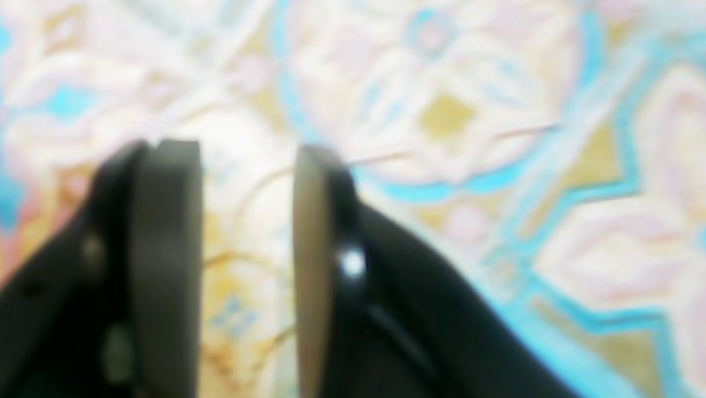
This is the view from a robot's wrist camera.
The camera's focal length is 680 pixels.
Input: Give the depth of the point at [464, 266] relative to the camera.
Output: Approx. 177mm
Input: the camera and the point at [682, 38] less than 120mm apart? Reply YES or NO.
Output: NO
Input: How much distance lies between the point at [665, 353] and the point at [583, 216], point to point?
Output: Approx. 38mm
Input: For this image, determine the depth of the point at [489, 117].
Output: Approx. 184mm
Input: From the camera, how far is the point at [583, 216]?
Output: Approx. 182mm
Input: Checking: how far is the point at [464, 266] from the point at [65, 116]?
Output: Approx. 111mm
